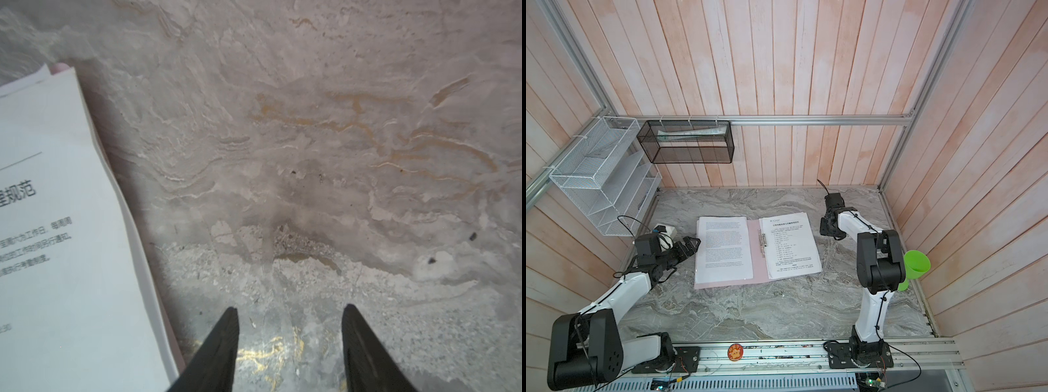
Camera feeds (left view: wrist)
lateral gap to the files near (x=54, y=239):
5.2 inches left
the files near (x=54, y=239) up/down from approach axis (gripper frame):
0.3 inches up
